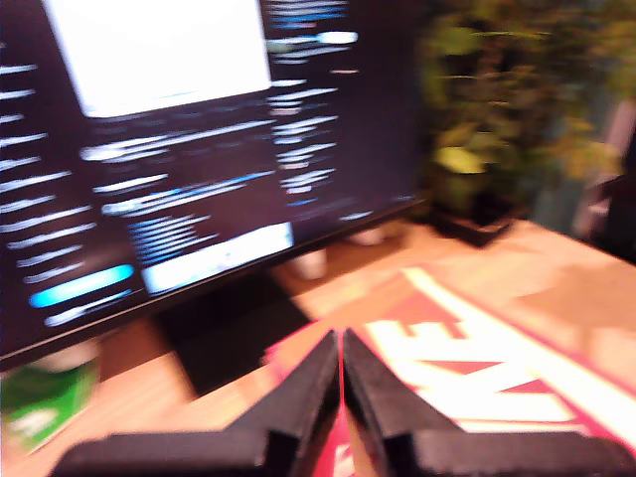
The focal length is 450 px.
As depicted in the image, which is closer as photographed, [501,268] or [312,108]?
[312,108]

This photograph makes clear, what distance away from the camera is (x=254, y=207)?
46.8 cm

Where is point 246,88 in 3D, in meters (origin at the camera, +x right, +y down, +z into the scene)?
(-0.076, -0.147, 0.416)

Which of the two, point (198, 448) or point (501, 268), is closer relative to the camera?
point (198, 448)

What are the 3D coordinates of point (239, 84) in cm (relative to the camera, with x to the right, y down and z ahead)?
(-8.2, -14.9, 41.2)

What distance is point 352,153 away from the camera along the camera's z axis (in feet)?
1.652

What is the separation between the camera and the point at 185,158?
41.2 cm

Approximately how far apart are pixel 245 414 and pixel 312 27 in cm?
41.5

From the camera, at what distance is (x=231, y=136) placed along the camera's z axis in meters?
0.425

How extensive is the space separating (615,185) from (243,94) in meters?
0.619

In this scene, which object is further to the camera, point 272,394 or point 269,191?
point 269,191

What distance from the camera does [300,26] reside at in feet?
1.373

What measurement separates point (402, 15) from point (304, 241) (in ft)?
0.861

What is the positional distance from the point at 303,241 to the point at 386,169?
13.3 centimetres

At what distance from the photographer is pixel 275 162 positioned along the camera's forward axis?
459 millimetres

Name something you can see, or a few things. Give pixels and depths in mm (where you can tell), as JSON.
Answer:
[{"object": "plant", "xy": [507, 109]}, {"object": "monitor", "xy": [199, 149], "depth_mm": 415}, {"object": "shoebox", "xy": [477, 378]}]

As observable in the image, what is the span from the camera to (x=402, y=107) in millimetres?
515

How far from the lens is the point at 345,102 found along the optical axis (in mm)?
473
